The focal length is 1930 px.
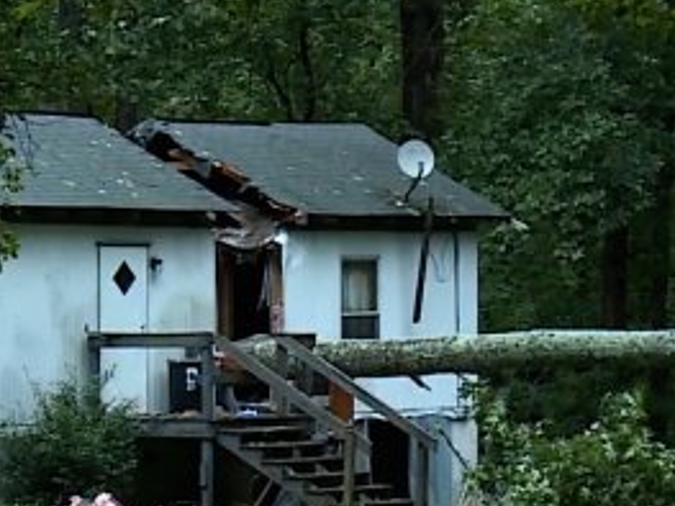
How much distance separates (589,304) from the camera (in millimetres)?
38020

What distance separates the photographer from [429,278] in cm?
2970

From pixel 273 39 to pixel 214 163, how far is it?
9648mm

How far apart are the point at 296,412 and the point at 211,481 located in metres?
1.41

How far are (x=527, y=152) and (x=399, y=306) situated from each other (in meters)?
4.65

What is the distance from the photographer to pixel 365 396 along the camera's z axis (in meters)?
23.5

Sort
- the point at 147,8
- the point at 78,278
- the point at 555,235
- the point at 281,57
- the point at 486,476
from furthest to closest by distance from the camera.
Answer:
the point at 281,57 > the point at 555,235 > the point at 78,278 > the point at 486,476 > the point at 147,8

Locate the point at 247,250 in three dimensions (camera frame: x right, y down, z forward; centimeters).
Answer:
(-132, -3, 2864)

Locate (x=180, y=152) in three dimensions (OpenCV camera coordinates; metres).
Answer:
(-2.35, -1.50, 29.28)

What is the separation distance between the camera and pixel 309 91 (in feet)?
134

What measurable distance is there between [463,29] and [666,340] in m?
20.0

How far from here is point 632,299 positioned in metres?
36.8

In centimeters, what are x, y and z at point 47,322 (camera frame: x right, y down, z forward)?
(-386, 93, 2582)

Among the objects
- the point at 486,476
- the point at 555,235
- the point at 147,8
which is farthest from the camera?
the point at 555,235

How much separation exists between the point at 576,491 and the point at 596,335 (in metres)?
3.06

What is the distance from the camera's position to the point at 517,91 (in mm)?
32788

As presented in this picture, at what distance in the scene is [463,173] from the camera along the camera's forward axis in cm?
3520

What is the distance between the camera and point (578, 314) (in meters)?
38.0

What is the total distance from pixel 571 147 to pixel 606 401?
12890mm

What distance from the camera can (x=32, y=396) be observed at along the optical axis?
25663 mm

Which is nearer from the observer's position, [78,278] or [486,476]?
[486,476]

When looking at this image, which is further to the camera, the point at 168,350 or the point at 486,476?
the point at 168,350
